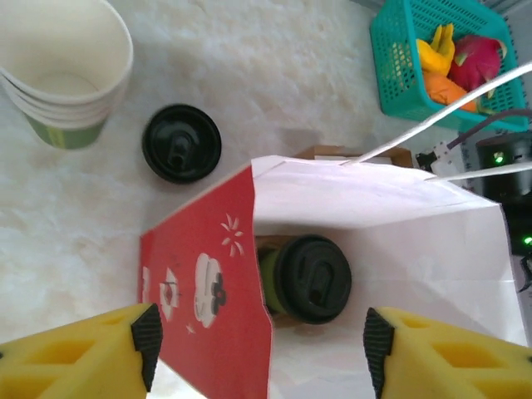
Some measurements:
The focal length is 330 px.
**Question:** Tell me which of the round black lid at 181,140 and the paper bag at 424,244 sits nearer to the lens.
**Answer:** The nearer one is the paper bag.

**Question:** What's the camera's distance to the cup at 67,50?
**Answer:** The camera is 0.275m from the cup at 67,50.

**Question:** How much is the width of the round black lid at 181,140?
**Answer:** Something like 0.086m.

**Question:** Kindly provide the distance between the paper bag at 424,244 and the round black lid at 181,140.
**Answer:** That's roughly 0.279m.

